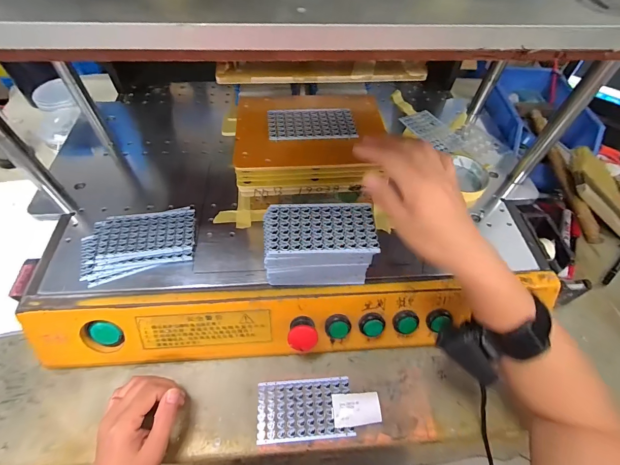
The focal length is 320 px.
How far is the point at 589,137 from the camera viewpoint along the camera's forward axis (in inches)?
22.73

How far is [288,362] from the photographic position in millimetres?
418

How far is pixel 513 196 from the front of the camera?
515 mm

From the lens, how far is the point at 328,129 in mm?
418

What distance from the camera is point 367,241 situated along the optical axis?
33.7 cm

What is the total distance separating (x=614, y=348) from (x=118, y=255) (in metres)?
0.672

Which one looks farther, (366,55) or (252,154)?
(252,154)

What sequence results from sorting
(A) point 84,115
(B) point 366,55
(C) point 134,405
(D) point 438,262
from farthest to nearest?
(A) point 84,115
(C) point 134,405
(D) point 438,262
(B) point 366,55

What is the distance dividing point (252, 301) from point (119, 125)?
0.478 m

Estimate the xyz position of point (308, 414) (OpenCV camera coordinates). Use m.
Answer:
(-0.001, 0.220, 0.384)

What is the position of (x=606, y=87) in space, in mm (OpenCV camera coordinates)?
(578, -283, 622)

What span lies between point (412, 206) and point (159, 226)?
322 mm

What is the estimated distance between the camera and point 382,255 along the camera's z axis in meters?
0.478

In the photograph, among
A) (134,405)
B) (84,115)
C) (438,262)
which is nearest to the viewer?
(438,262)

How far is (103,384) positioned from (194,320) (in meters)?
0.143

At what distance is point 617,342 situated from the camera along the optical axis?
1.444 ft

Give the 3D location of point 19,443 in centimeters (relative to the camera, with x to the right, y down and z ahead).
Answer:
(-32.5, 23.6, 35.6)

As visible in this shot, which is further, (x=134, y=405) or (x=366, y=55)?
(x=134, y=405)

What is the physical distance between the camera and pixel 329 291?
0.386 m

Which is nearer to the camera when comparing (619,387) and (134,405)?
(134,405)

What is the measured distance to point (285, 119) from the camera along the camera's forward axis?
0.425 metres

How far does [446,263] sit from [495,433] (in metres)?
0.247

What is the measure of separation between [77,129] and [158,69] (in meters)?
0.207
